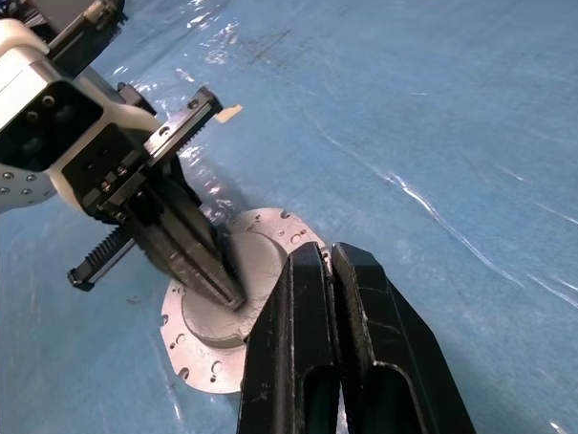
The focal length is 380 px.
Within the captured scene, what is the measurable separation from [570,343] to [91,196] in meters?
0.212

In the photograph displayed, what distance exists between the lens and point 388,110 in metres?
0.270

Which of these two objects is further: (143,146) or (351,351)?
(143,146)

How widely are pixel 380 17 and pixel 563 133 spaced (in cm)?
21.3

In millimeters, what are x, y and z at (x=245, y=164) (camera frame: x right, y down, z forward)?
(-35, -41, 300)

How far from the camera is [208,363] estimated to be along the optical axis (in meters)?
0.164

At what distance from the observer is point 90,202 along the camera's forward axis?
0.565 feet

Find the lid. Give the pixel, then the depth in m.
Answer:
(205, 333), 0.162 m

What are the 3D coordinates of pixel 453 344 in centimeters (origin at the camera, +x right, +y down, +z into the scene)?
(7.1, 5.6, 16.5)

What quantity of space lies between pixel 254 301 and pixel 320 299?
95mm

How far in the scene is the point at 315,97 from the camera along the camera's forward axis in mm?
317

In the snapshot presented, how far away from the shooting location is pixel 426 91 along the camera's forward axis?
267mm

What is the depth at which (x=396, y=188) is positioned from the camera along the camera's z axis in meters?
0.226

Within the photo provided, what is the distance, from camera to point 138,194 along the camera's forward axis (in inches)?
7.04

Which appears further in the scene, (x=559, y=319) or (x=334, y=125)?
(x=334, y=125)

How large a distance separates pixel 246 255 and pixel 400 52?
22.8 centimetres

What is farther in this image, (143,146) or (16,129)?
(143,146)

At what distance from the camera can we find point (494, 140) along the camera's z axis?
0.220 metres
